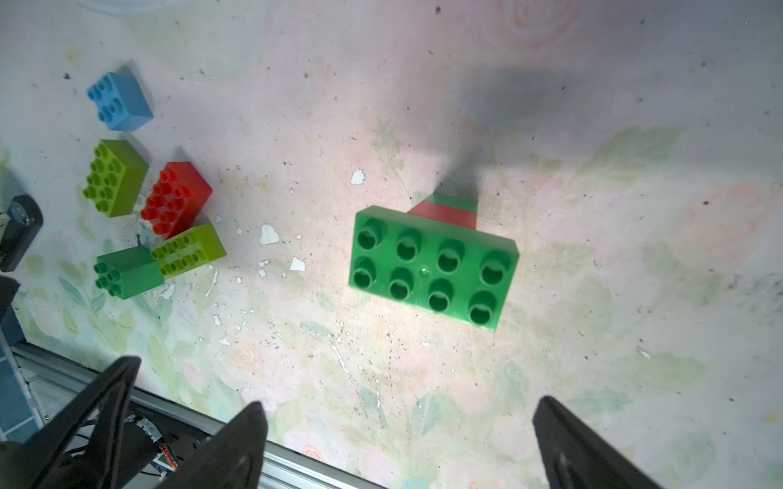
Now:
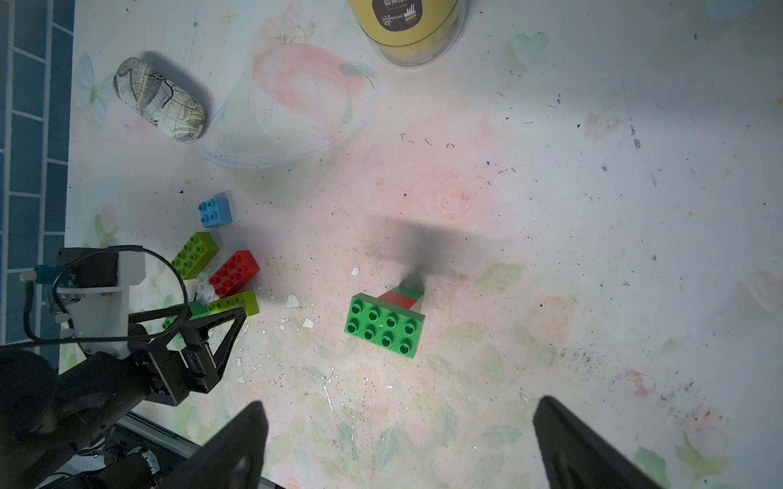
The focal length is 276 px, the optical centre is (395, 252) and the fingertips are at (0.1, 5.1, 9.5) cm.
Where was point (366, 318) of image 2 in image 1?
[392, 255]
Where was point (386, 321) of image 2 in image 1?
[437, 260]
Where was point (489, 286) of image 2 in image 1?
[604, 176]
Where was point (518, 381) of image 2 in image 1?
[638, 329]
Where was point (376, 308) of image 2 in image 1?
[412, 234]
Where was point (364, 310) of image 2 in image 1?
[386, 240]
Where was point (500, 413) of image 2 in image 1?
[600, 374]
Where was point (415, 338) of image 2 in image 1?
[503, 289]
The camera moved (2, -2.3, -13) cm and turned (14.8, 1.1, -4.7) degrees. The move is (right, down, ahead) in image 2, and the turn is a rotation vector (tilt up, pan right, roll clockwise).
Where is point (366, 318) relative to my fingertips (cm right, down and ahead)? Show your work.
Same point in image 1: (392, 255)
Lens distortion: small
Without the rotation = (392, 255) rotated by (-14.8, -1.1, 4.7) degrees = (383, 328)
Shift in x = 383 − 366 = 17 px
Pixels from centre = 383 − 395 = -12 px
Depth = (focal length × move right − pixels from centre × move ahead) / shift = (276 × 2 − (-12) × (-13)) / 17 = (552 − 156) / 17 = 396 / 17 = 23.3 cm
Right of the camera ≈ -2.4 cm
Down from the camera ≈ 5.2 cm
From the fingertips = (right, down, depth) − fingertips = (-2.4, 5.2, 23.3) − (0.1, 5.1, 9.5) = (-2.5, 0.1, 13.8) cm
Is that point where the fingertips would close? no
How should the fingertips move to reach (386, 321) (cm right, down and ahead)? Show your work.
Same point in image 1: (437, 260)
Lens distortion: small
Without the rotation = (437, 260) rotated by (-14.8, -1.1, 4.7) degrees = (429, 337)
Shift in x = 429 − 386 = 43 px
Pixels from centre = 429 − 395 = 34 px
Depth = (focal length × move right − pixels from centre × move ahead) / shift = (276 × 2 − 34 × (-13)) / 43 = (552 − (-442)) / 43 = 994 / 43 = 23.1 cm
Right of the camera ≈ -0.7 cm
Down from the camera ≈ 5.4 cm
From the fingertips = (right, down, depth) − fingertips = (-0.7, 5.4, 23.1) − (0.1, 5.1, 9.5) = (-0.8, 0.3, 13.6) cm
Is that point where the fingertips would close? no
